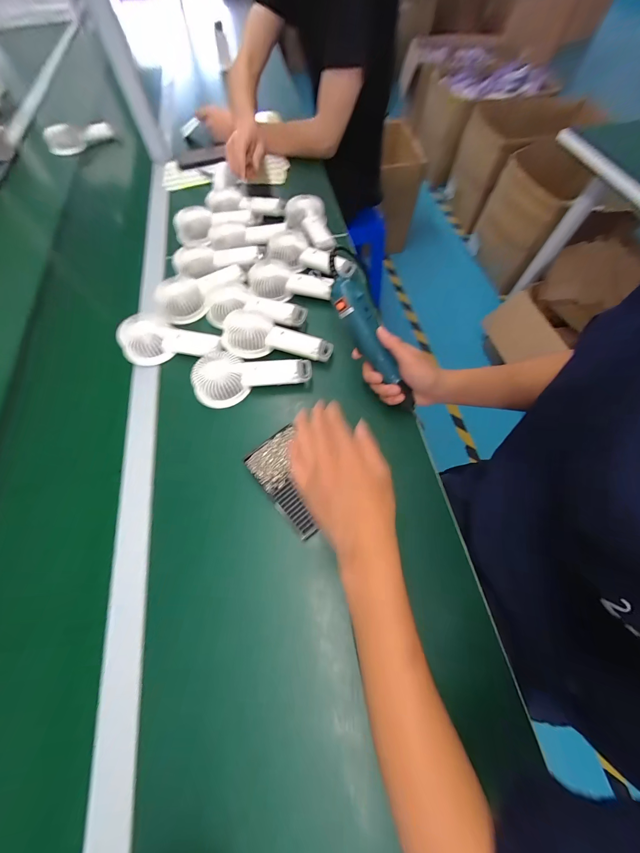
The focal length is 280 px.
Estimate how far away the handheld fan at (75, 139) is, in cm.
78.8
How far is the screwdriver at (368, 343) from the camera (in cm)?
40.2
